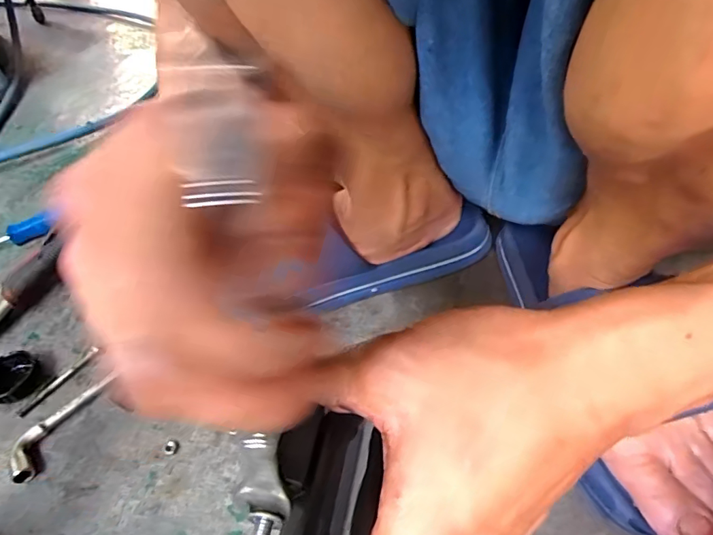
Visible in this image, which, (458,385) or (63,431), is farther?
(63,431)

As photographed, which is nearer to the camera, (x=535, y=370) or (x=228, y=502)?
(x=535, y=370)

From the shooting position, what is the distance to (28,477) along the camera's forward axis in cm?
36.2

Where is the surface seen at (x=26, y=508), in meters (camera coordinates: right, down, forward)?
(-0.237, 0.174, 0.350)

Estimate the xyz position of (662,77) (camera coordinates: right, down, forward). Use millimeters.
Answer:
(81, -50, 123)

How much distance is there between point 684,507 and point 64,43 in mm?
1265

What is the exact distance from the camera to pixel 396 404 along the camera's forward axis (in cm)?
15.2

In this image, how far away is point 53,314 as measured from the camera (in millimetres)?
476

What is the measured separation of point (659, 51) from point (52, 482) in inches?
17.49

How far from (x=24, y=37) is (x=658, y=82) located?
120.6 centimetres

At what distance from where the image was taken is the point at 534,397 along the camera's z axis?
144mm

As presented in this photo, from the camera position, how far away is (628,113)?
143 millimetres

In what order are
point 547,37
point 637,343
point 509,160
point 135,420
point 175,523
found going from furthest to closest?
point 135,420, point 175,523, point 509,160, point 547,37, point 637,343

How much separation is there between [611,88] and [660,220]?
9.7 centimetres

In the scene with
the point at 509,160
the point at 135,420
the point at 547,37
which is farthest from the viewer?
the point at 135,420

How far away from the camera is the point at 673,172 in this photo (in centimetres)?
18.3

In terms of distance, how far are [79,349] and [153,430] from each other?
128 mm

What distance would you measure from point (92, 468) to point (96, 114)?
24.25 inches

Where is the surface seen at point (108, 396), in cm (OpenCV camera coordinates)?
(-20.7, 10.8, 40.4)

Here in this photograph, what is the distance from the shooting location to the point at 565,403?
0.470 ft

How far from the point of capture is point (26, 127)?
76.9 cm

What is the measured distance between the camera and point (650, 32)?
11.9 centimetres
